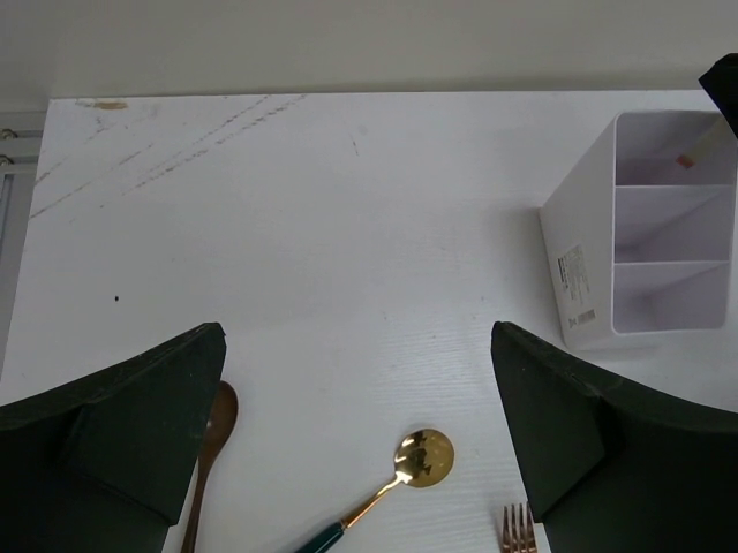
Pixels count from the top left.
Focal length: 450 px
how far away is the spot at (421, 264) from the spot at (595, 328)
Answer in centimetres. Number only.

15.1

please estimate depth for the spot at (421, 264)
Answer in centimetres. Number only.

40.7

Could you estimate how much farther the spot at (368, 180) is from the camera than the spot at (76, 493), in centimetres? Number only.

35.3

